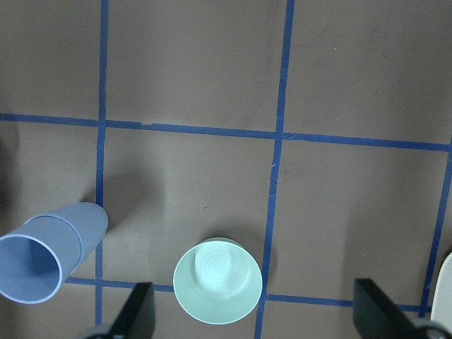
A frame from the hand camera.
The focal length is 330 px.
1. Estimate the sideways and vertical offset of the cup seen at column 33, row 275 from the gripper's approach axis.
Left by 23.0 cm, down by 7.9 cm
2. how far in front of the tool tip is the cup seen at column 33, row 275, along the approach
19.8 cm
